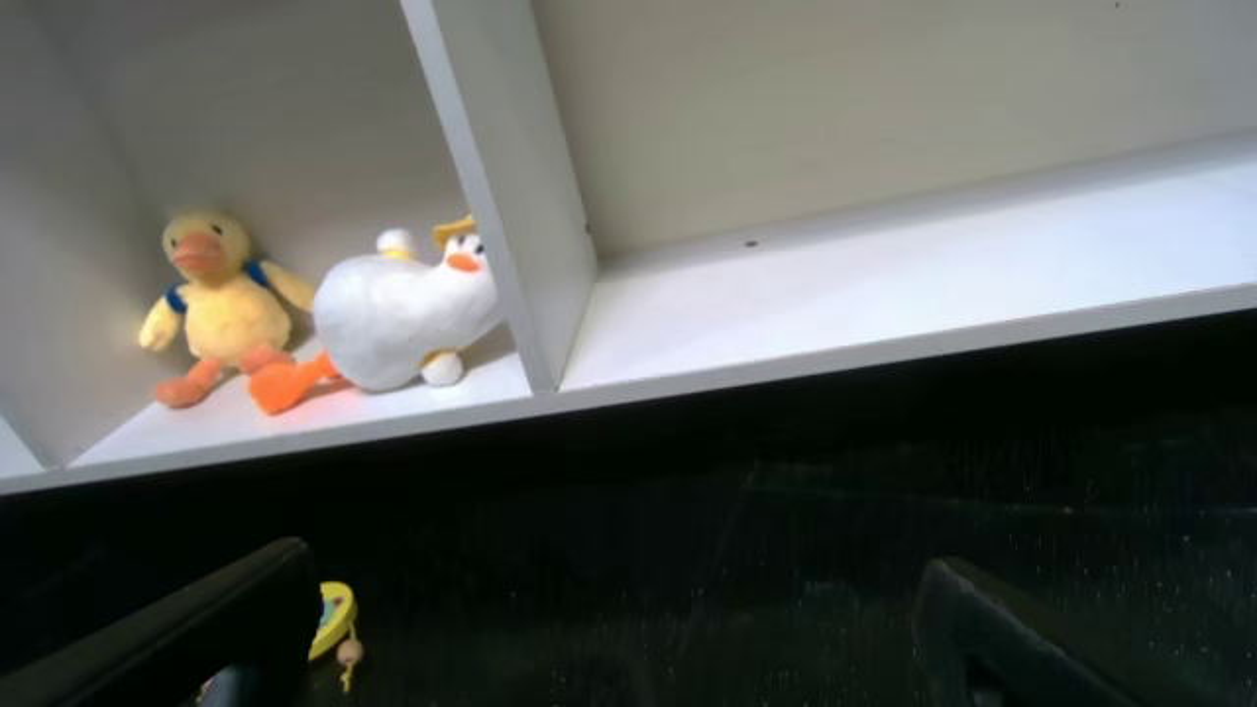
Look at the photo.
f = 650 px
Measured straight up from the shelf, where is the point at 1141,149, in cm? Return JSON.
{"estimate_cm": 0.0}
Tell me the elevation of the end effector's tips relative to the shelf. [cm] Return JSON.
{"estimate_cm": 8.2}
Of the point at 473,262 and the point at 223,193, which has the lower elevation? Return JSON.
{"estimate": "point at 473,262"}
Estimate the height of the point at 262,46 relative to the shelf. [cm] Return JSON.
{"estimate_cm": 19.1}
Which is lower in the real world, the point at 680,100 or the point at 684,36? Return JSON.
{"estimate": "point at 680,100"}
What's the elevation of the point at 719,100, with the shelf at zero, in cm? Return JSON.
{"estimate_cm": 9.3}
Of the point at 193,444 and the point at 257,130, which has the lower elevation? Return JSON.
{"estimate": "point at 193,444"}
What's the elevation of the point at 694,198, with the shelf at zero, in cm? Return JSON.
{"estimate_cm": 2.9}
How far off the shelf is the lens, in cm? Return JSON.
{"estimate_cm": 15.4}
